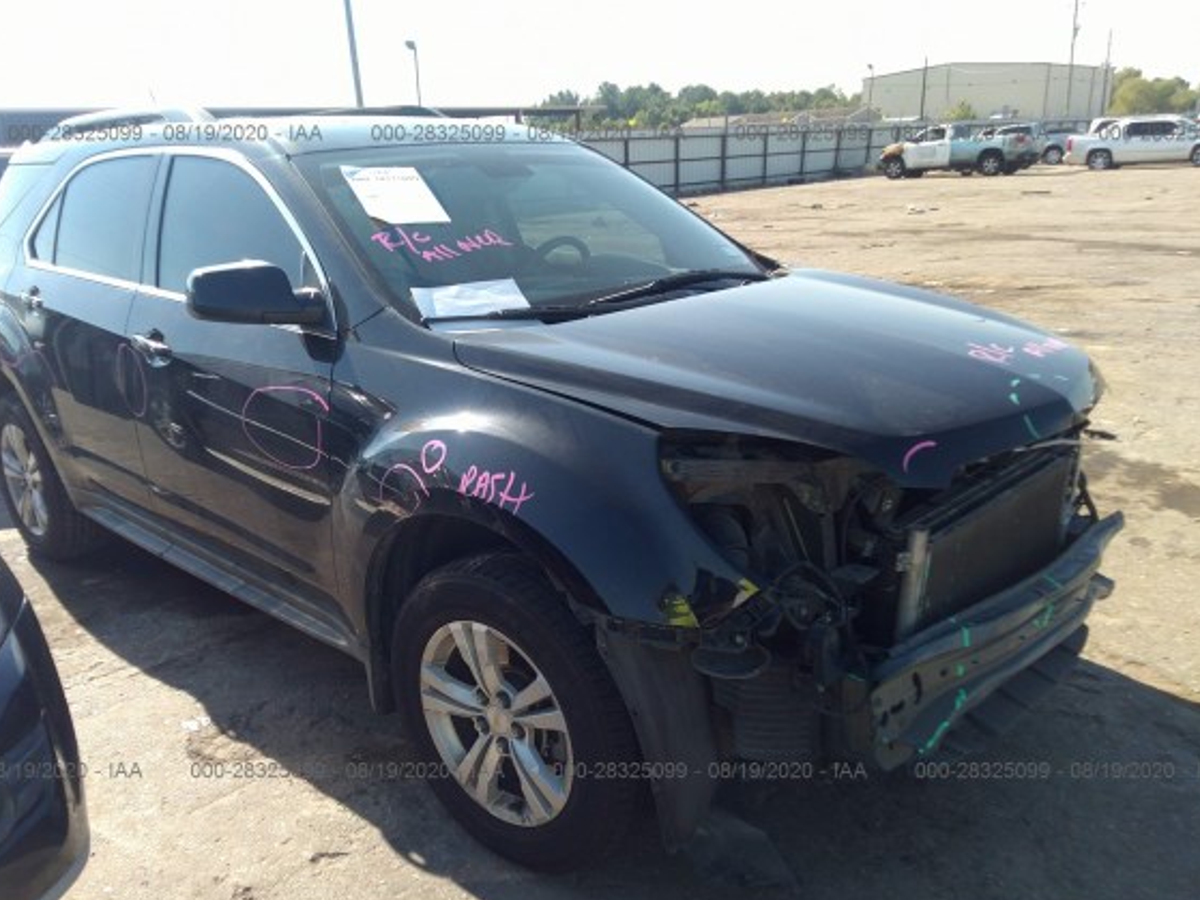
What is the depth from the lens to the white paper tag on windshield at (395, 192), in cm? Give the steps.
Opposite edges: (340, 168), (451, 221)
True span across the view ≈ 37.6 cm
Span in pixels = √((451 - 340)² + (221 - 168)²) = 123 px
Focal length ≈ 1020 px
Depth = focal length × true span / span in pixels = 1020 × 37.6 / 123 = 311.8 cm
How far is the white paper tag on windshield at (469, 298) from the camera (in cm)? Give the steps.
Opposite edges: (414, 304), (523, 293)
True span across the view ≈ 30.7 cm
Span in pixels = √((523 - 414)² + (304 - 293)²) = 110 px
Depth = focal length × true span / span in pixels = 1020 × 30.7 / 110 = 284.7 cm
